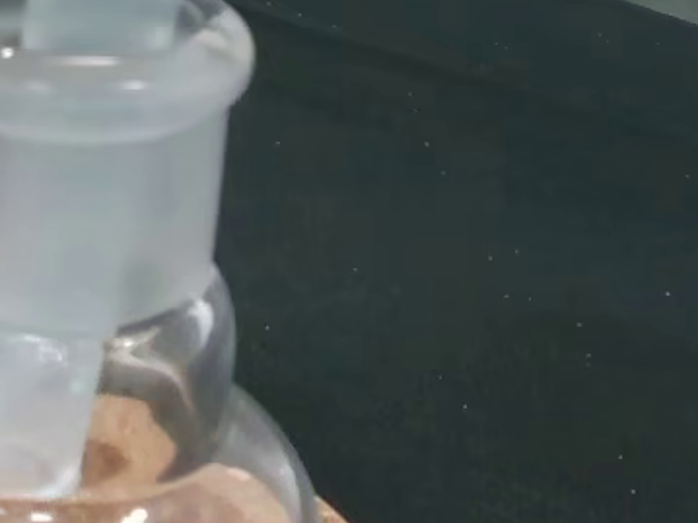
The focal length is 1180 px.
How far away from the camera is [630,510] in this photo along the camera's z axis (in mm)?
228

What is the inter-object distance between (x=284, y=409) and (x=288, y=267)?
6.2cm

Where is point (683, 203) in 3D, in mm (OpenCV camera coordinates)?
(119, -21, 424)

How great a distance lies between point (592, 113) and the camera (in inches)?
19.74

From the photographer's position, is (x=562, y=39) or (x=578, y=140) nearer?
(x=578, y=140)

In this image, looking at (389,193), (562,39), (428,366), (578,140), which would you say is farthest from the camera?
(562,39)

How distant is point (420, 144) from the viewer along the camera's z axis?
393 mm

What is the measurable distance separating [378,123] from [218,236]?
0.131 m

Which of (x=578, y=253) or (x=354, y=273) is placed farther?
(x=578, y=253)

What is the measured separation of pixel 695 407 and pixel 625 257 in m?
0.086

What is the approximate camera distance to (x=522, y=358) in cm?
27.3

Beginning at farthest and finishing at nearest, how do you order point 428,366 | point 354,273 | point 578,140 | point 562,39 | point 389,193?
1. point 562,39
2. point 578,140
3. point 389,193
4. point 354,273
5. point 428,366

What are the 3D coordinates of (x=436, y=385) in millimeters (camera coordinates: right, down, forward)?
(18, 26, 249)

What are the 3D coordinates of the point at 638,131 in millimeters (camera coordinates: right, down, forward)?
(121, -54, 499)

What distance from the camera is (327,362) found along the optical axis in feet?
0.798

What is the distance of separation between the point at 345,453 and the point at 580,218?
0.598ft

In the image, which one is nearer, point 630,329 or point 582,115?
point 630,329

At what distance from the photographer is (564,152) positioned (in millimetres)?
436

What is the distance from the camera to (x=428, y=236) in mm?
323

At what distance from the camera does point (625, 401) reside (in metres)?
0.270

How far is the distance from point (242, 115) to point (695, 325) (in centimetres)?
14.7

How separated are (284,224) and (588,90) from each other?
0.898 feet

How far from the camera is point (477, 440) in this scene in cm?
23.4
